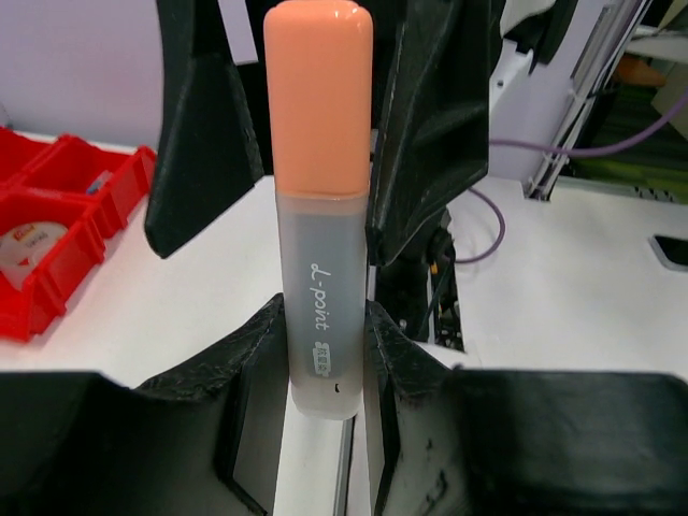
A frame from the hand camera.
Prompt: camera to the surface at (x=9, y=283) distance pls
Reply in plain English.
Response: It's about 51.9 cm away.

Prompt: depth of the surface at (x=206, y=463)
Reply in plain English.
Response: It's roughly 6.1 cm from the lens.

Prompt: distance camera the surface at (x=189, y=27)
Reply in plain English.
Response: I'd estimate 14.1 cm.

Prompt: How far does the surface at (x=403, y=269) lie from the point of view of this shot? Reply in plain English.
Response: It's roughly 53.3 cm from the lens.

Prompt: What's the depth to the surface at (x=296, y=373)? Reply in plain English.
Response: It's roughly 13.8 cm from the lens.

